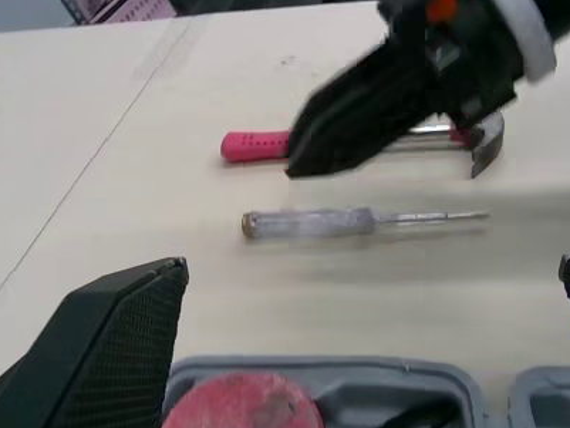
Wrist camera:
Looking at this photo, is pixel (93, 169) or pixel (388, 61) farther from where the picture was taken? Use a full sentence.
In this photo, of pixel (93, 169) and pixel (388, 61), the more distant one is pixel (93, 169).
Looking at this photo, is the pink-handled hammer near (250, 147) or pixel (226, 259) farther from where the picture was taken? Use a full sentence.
In this photo, of the pink-handled hammer near (250, 147) and pixel (226, 259), the more distant one is the pink-handled hammer near (250, 147).
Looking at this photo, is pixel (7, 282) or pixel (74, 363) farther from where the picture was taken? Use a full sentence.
In this photo, of pixel (7, 282) and pixel (74, 363), the more distant one is pixel (7, 282).
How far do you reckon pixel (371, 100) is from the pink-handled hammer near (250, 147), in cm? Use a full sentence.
The straight-line distance between pixel (371, 100) and the pink-handled hammer near (250, 147) is 16.5 cm.
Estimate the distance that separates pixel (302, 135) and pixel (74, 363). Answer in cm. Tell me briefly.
Straight-line distance, pixel (302, 135) to pixel (74, 363): 19.9 cm.
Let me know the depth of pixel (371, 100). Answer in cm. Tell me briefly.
The scene depth at pixel (371, 100) is 22.5 cm.
